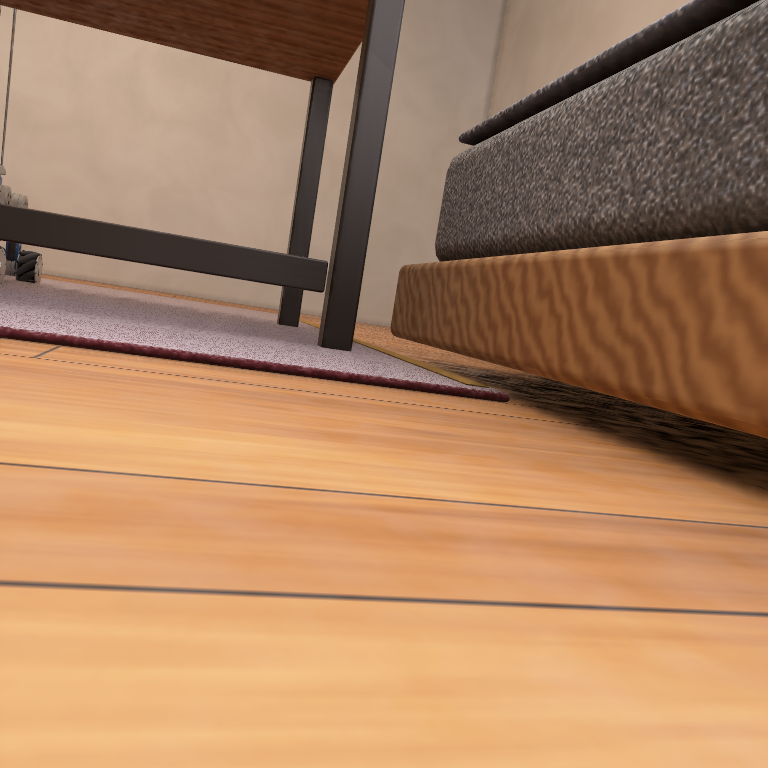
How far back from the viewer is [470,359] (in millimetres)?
2062

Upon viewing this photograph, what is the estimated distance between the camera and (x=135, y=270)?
14.589 feet

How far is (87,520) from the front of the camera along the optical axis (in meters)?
0.267

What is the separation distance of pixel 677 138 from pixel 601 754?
2.440 feet

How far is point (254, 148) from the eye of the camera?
452.7 cm

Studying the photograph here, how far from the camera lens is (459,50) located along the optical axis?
4.780 meters

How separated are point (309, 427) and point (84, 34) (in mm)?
4597

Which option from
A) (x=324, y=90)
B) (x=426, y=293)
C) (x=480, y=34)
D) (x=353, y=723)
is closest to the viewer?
(x=353, y=723)

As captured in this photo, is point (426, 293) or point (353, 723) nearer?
point (353, 723)

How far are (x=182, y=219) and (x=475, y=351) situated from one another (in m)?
3.814

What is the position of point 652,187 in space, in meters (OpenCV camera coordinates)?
(0.309, -0.226, 0.790)

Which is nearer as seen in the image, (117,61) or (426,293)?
(426,293)

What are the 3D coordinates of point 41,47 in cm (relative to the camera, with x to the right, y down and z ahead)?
(-206.5, -202.9, 413.8)

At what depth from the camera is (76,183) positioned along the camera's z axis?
428.9cm

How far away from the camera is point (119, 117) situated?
14.102 feet

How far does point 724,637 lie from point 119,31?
6.899ft

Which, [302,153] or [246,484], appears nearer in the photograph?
[246,484]

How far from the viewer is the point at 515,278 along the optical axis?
3.254ft

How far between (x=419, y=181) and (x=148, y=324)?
394.2cm

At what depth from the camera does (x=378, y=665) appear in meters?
0.192

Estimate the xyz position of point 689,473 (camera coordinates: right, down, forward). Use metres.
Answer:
(0.270, 0.079, 0.606)

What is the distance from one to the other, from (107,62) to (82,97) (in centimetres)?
26.6

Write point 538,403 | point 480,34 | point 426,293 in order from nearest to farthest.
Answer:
point 538,403
point 426,293
point 480,34
